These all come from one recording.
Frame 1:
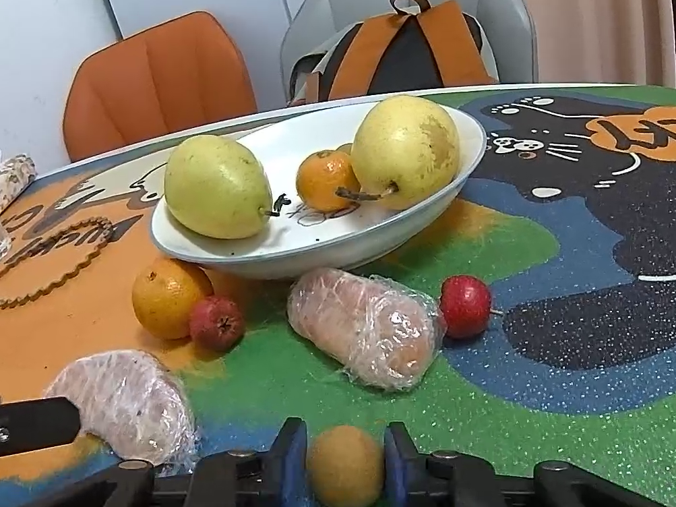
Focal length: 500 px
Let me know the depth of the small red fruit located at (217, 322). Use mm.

228 millimetres

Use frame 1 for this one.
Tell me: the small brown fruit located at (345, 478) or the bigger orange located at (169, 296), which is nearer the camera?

the small brown fruit

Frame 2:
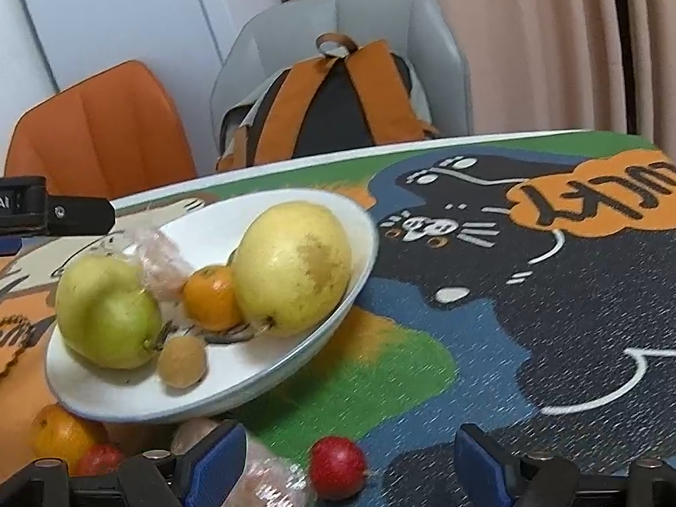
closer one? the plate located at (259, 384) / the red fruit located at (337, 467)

the red fruit

